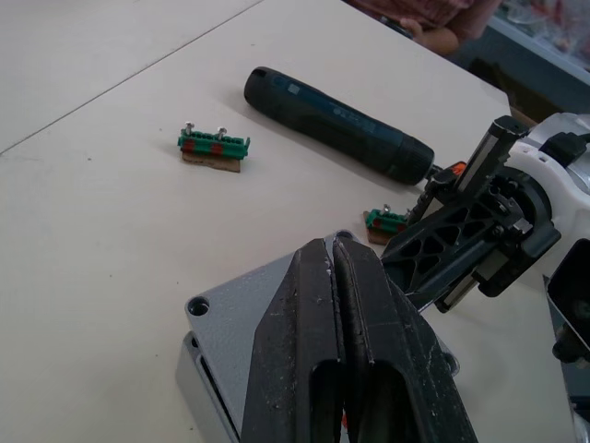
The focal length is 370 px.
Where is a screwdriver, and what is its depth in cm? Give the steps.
Location: (288, 101)
Edge pixels: (332, 147), (351, 108)
Size in the image = √((351 − 332)² + (147 − 108)²) = 43 px
True size ≈ 3.5 cm
Depth = focal length × true size ÷ size in the image = 370 × 3.5 ÷ 43 = 30.1 cm
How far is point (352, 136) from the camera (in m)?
0.300
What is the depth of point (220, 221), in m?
0.232
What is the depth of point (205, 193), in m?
0.242
